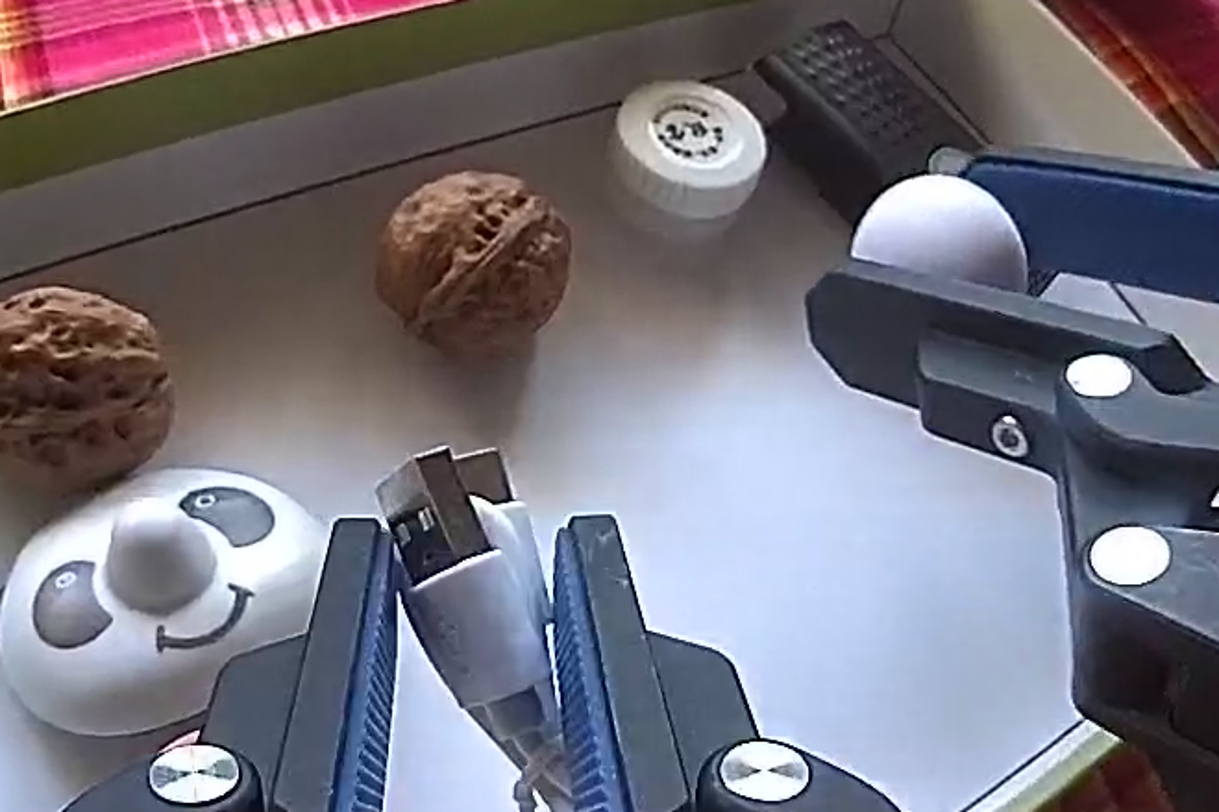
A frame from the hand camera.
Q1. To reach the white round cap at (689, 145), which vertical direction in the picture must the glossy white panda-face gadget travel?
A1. up

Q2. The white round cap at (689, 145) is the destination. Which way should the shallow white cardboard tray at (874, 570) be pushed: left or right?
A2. left

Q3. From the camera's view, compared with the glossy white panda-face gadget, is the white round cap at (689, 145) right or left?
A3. right

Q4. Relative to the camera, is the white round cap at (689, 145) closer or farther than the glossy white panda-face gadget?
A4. farther

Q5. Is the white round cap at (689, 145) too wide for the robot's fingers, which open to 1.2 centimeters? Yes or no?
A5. yes

